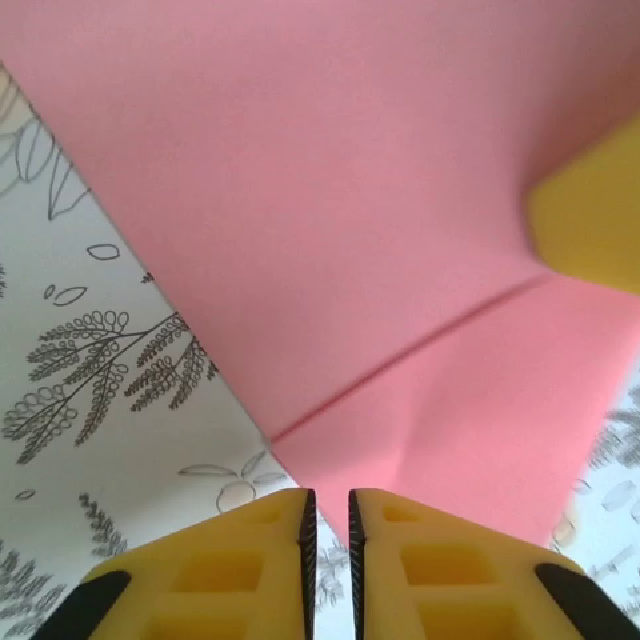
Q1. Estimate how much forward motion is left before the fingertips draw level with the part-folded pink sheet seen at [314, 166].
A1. 4.1 cm

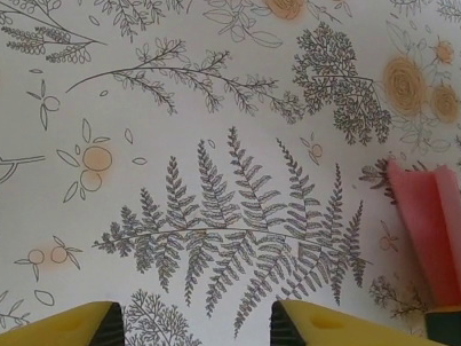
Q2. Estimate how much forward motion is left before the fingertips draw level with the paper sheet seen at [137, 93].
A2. 13.1 cm

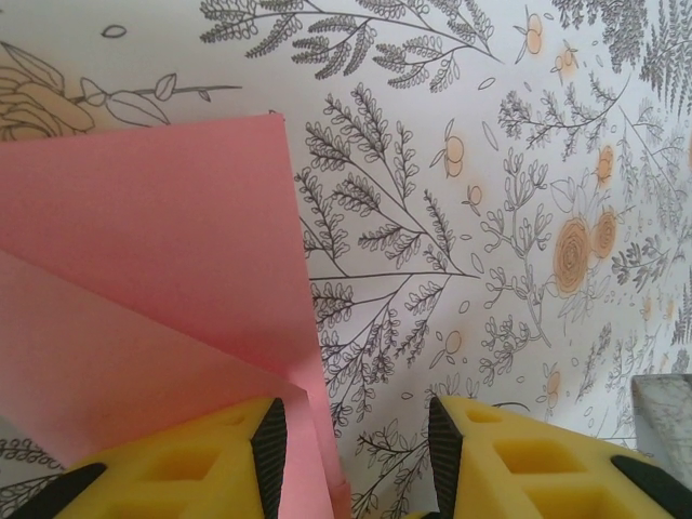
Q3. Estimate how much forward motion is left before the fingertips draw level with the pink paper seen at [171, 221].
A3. 1.0 cm

